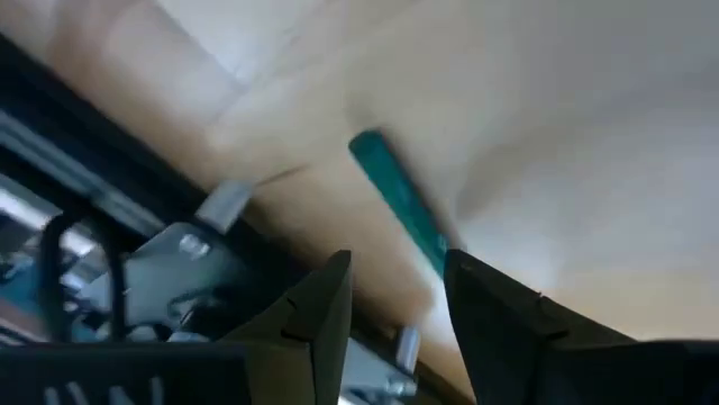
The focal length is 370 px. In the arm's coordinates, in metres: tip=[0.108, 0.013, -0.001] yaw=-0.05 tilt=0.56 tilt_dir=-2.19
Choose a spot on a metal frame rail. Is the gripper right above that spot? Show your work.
Metal frame rail: pixel (170, 259)
Spot straight below the gripper: (405, 243)
Gap right in the picture ~ -0.081 m
Gap up in the picture ~ -0.017 m
Picture right, in the arm's axes = (cos(yaw), sin(yaw)) = (cos(-0.05), sin(-0.05)) = (0.999, -0.050)
Picture up, in the arm's axes = (-sin(yaw), cos(yaw)) = (0.050, 0.999)
Move = gap right * picture right + gap up * picture up = -0.081 * (0.999, -0.050) + (-0.017) * (0.050, 0.999) = (-0.082, -0.013) m
New position = tip + move = (0.108, 0.013) + (-0.082, -0.013) = (0.026, 0.000) m
Distance to move = sqrt((-0.082)**2 + (-0.013)**2) = 0.083 m
Lined up (within 0.02 m)? 0.083 >= 0.02, so no
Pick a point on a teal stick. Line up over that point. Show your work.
Teal stick: pixel (393, 203)
Spot straight below the gripper: (405, 243)
Gap right in the picture ~ -0.003 m
Gap up in the picture ~ 0.023 m
Picture right, in the arm's axes = (cos(yaw), sin(yaw)) = (cos(-0.05), sin(-0.05)) = (0.999, -0.050)
Picture up, in the arm's axes = (-sin(yaw), cos(yaw)) = (0.050, 0.999)
Move = gap right * picture right + gap up * picture up = -0.003 * (0.999, -0.050) + 0.023 * (0.050, 0.999) = (-0.002, 0.023) m
New position = tip + move = (0.108, 0.013) + (-0.002, 0.023) = (0.106, 0.036) m
Distance to move = sqrt((-0.002)**2 + 0.023**2) = 0.023 m
Lined up before moving (within 0.02 m)? 0.023 >= 0.02, so no
